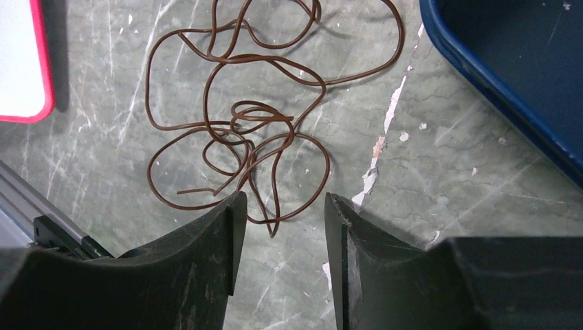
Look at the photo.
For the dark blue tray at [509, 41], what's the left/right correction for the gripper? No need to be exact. right: 80 millimetres
